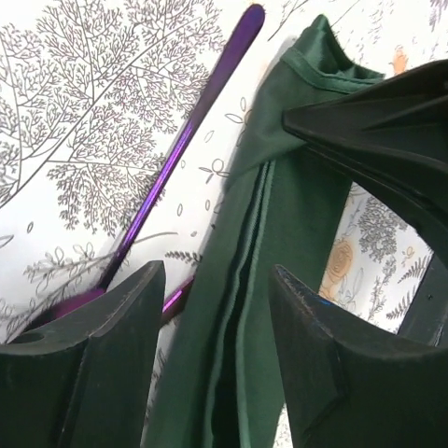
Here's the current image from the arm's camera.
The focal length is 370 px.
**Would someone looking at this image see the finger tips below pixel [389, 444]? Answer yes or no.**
No.

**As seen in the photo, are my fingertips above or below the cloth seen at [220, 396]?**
The fingertips appear above the cloth seen at [220, 396] in the photo.

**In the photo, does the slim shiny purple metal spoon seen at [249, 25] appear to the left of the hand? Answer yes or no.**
No

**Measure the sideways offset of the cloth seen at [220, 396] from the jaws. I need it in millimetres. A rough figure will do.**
3 millimetres to the right or so.

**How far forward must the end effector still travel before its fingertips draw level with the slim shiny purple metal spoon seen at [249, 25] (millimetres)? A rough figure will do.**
Close to 107 millimetres.

